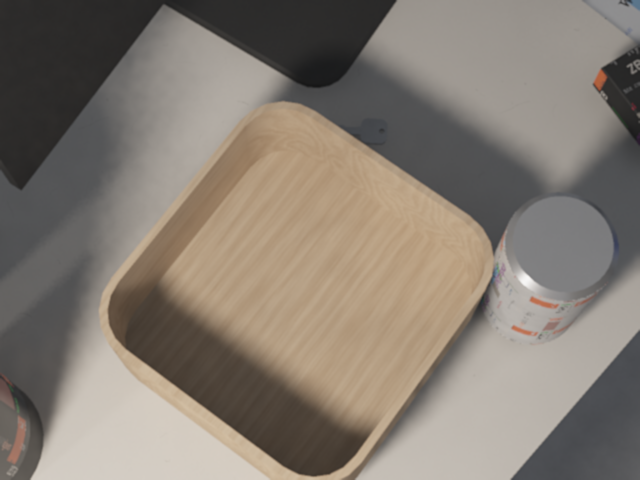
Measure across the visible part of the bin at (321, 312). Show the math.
Actual size: about 19.0 cm
Endpoints: (171, 205), (422, 385)
Size in the image = sqrt((422 - 171)^2 + (385 - 205)^2) = 309 px
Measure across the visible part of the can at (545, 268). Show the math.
Actual size: about 6.2 cm
Endpoints: (502, 239), (592, 299)
Size in the image = sqrt((592 - 502)^2 + (299 - 239)^2) = 108 px
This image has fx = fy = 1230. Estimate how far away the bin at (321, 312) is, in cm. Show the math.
Distance from the camera = focal length * actual size / size in the image = 1230 * 19.0 / 309 = 75.6 cm
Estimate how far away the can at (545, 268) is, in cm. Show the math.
Distance from the camera = focal length * actual size / size in the image = 1230 * 6.2 / 108 = 70.6 cm
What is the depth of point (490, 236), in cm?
83.8
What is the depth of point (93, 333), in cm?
81.7
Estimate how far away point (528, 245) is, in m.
0.708
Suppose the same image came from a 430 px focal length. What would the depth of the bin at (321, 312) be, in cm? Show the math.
Distance from the camera = focal length * actual size / size in the image = 430 * 19.0 / 309 = 26.4 cm
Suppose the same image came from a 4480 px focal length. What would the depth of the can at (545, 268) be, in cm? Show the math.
Distance from the camera = focal length * actual size / size in the image = 4480 * 6.2 / 108 = 257.2 cm
